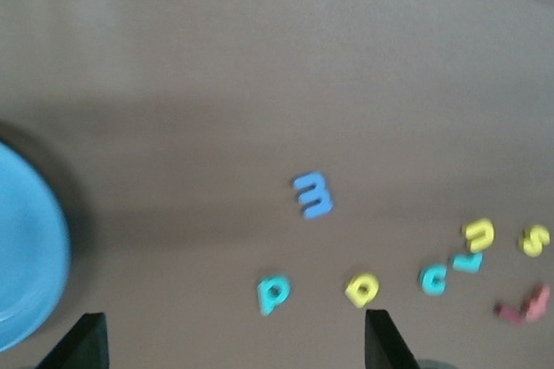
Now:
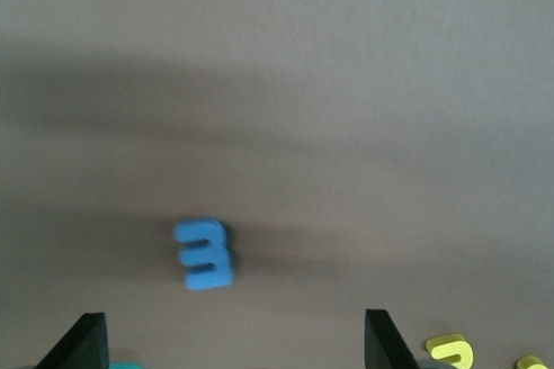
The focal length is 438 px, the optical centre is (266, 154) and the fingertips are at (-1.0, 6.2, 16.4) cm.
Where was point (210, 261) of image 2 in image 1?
[317, 198]
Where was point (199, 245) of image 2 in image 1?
[310, 189]
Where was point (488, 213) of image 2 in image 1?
[485, 136]
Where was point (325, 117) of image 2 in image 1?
[371, 96]
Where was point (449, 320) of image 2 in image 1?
[474, 209]
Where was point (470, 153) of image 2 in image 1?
[465, 100]
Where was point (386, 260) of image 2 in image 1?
[426, 179]
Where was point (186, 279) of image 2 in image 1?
[303, 212]
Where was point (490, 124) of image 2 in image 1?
[474, 80]
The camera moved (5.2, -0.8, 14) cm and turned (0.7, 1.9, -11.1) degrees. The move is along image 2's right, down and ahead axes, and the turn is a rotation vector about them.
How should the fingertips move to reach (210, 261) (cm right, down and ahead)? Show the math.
Same point in image 1: (317, 198)
Lens distortion: small
Corrected for the turn = (317, 198) rotated by (-0.7, -1.9, 11.1) degrees = (293, 211)
Parallax in x = 293 − 210 = 83 px
Pixels from centre = 293 − 266 = 27 px
Depth = (focal length × move right − pixels from centre × move ahead) ÷ parallax = (438 × 5.2 − 27 × 14) ÷ 83 = (2277.6 − 378) ÷ 83 = 1899.6 ÷ 83 = 22.9 cm
Right of the camera = (x − centre x) × depth ÷ focal length = (210 − 266) × 22.9 ÷ 438 = -2.9 cm
Down from the camera = (y − centre y) × depth ÷ focal length = (261 − 154) × 22.9 ÷ 438 = 5.6 cm
From the fingertips = (right, down, depth) − fingertips = (-2.9, 5.6, 22.9) − (-1.0, 6.2, 16.4) = (-1.9, -0.6, 6.5) cm
If I closed now, would that point be between the fingertips? no
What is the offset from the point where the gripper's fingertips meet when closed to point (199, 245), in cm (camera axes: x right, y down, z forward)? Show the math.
Same point in image 1: (310, 189)
Lens distortion: small
Corrected for the turn = (310, 189) rotated by (-0.7, -1.9, 11.1) degrees = (287, 201)
Parallax in x = 287 − 199 = 88 px
Pixels from centre = 287 − 266 = 21 px
Depth = (focal length × move right − pixels from centre × move ahead) ÷ parallax = (438 × 5.2 − 21 × 14) ÷ 88 = (2277.6 − 294) ÷ 88 = 1983.6 ÷ 88 = 22.5 cm
Right of the camera = (x − centre x) × depth ÷ focal length = (199 − 266) × 22.5 ÷ 438 = -3.4 cm
Down from the camera = (y − centre y) × depth ÷ focal length = (245 − 154) × 22.5 ÷ 438 = 4.7 cm
From the fingertips = (right, down, depth) − fingertips = (-3.4, 4.7, 22.5) − (-1.0, 6.2, 16.4) = (-2.4, -1.5, 6.1) cm
If I closed now, would that point be between the fingertips? no
